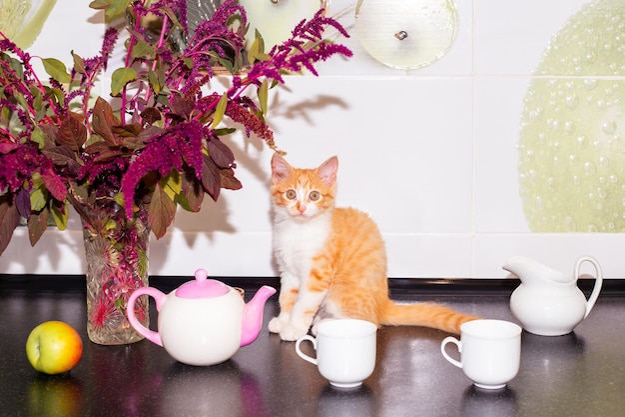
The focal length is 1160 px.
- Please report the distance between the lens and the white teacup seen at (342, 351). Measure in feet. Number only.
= 4.4
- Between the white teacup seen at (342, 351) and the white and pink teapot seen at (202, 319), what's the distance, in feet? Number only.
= 0.6
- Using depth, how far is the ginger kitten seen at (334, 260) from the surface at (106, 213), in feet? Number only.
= 1.1
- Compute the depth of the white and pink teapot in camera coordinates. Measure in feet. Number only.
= 4.6
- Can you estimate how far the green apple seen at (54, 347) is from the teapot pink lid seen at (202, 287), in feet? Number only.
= 0.6
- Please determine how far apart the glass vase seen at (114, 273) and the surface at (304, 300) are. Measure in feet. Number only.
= 0.9
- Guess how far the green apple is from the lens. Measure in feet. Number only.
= 4.6
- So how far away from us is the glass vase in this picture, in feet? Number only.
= 4.9
